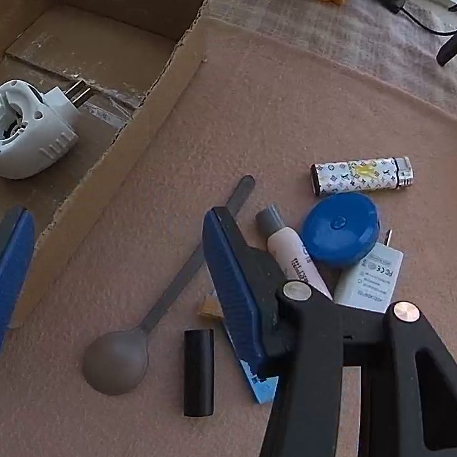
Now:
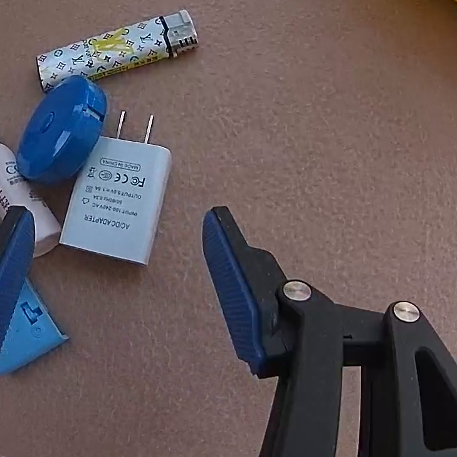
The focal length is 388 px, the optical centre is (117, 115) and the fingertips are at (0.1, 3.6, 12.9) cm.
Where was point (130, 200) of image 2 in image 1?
[383, 284]
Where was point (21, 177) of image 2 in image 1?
[311, 258]
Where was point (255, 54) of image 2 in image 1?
[436, 197]
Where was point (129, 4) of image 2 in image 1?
[368, 139]
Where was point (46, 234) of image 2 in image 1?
[329, 298]
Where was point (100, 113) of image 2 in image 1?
[378, 225]
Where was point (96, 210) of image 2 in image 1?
[365, 288]
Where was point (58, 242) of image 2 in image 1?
[338, 304]
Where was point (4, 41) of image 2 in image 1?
[276, 139]
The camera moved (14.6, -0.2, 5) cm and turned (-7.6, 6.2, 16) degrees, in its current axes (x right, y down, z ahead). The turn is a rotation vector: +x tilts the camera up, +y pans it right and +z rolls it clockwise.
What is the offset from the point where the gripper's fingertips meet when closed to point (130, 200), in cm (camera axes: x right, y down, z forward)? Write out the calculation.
In image 1: (383, 284)
Lens distortion: too large to triangulate
Depth ≈ 14.3 cm
Right of the camera = (x − centre x) × depth / focal length = (130 − 117) × 14.3 / 388 = 0.5 cm
Down from the camera = (y − centre y) × depth / focal length = (200 − 115) × 14.3 / 388 = 3.1 cm
Offset = (right, down, depth) − fingertips = (0.5, 3.1, 14.3) − (0.1, 3.6, 12.9) = (0.4, -0.5, 1.4) cm
Would the fingertips close on that exact spot? maybe
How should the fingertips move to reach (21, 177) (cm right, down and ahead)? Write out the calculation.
In image 1: (311, 258)
Lens distortion: too large to triangulate
Depth ≈ 16.3 cm
Right of the camera = (x − centre x) × depth / focal length = (21 − 117) × 16.3 / 388 = -4.0 cm
Down from the camera = (y − centre y) × depth / focal length = (177 − 115) × 16.3 / 388 = 2.6 cm
Offset = (right, down, depth) − fingertips = (-4.0, 2.6, 16.3) − (0.1, 3.6, 12.9) = (-4.1, -1.0, 3.4) cm
Would the fingertips close on that exact spot? no
